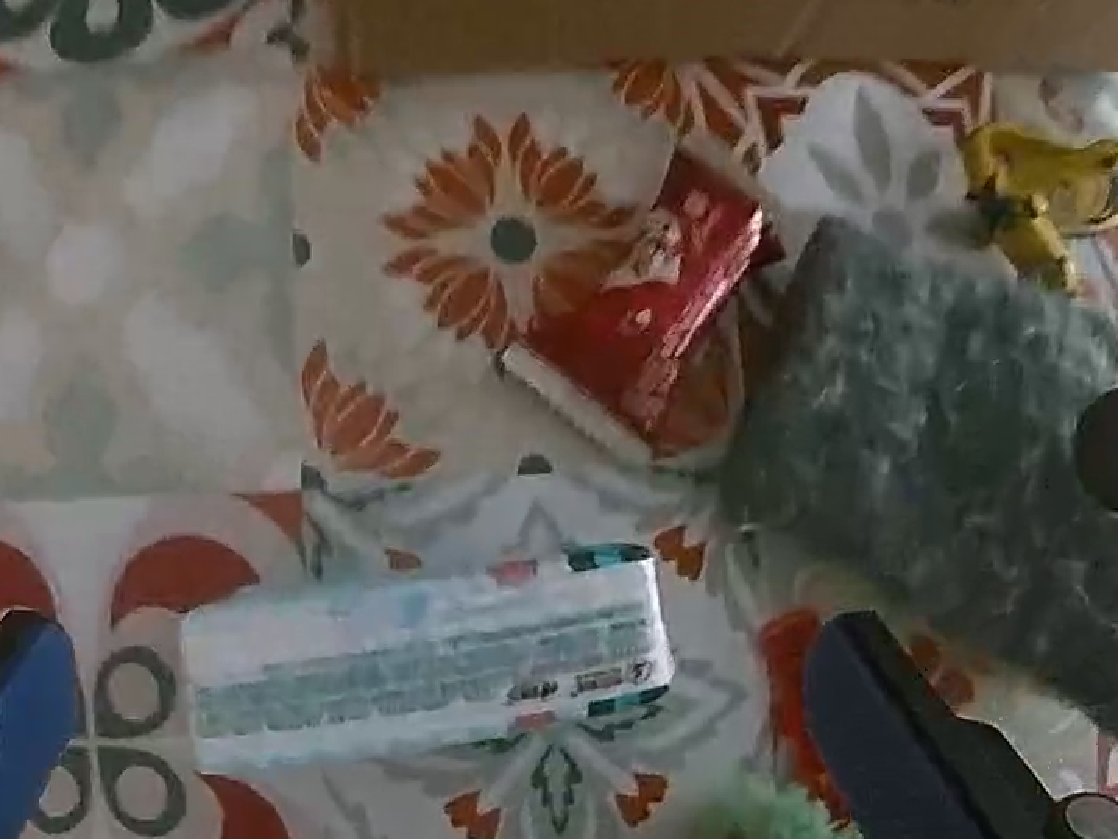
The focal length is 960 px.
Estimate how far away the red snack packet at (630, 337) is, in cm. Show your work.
Physical size ≈ 5.9 cm
Edge pixels: (566, 418), (745, 194)
Size in pixels = √((745 - 566)² + (418 - 194)²) = 287 px
Distance from the camera = focal length × physical size / size in pixels = 960 × 5.9 / 287 = 19.7 cm
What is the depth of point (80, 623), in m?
0.18
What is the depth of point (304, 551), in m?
0.19
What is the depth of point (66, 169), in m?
0.20
